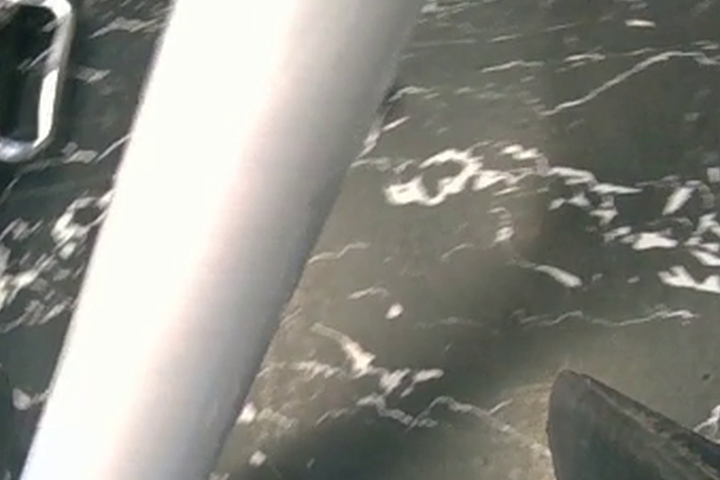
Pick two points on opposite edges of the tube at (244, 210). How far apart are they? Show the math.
Real size ~ 5.5 cm
Endpoints: (126, 157), (314, 242)
Size in pixels = sqrt((314 - 126)**2 + (242 - 157)**2) = 206 px
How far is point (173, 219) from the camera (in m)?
0.242
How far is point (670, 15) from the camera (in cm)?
39.2
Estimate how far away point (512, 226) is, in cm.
39.6
